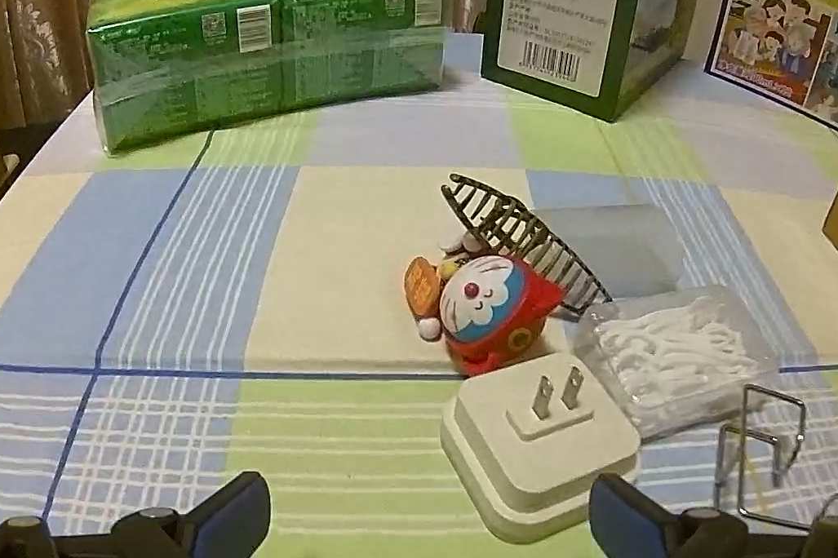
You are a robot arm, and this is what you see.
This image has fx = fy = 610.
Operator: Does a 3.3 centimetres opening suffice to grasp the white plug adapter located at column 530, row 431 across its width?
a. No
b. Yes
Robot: a.
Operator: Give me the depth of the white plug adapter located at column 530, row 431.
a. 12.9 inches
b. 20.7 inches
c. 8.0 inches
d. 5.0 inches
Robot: c.
